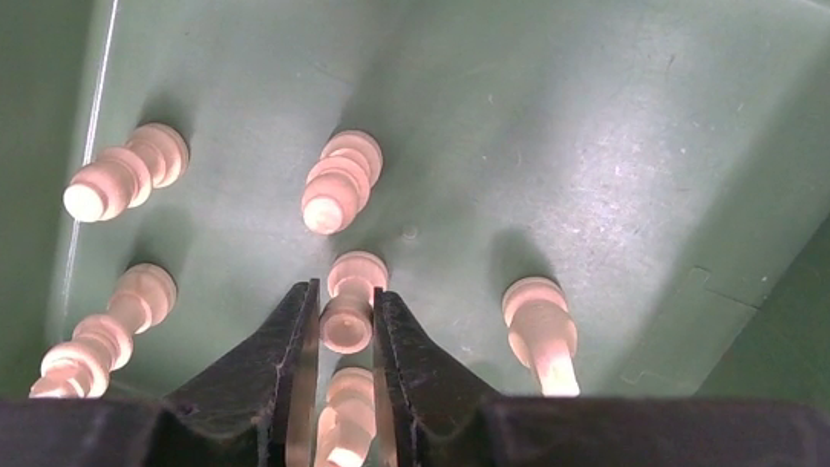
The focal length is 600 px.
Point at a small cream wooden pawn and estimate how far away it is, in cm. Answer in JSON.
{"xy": [117, 182], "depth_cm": 13.1}
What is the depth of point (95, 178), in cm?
12.8
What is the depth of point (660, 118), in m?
0.144
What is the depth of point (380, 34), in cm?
14.5
